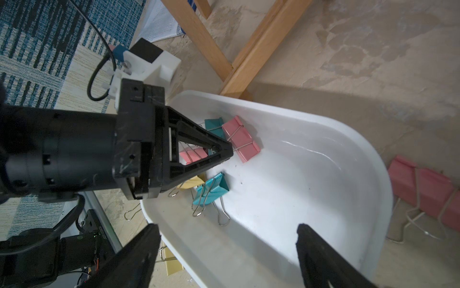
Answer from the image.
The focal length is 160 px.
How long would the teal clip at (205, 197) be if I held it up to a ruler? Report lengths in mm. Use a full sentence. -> The estimate for the length of the teal clip at (205, 197) is 55mm.
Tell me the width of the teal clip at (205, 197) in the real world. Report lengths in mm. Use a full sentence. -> To grasp the teal clip at (205, 197), the gripper must open about 26mm.
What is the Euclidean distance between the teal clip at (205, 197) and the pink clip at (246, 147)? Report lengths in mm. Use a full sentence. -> The teal clip at (205, 197) and the pink clip at (246, 147) sit about 86mm from each other.
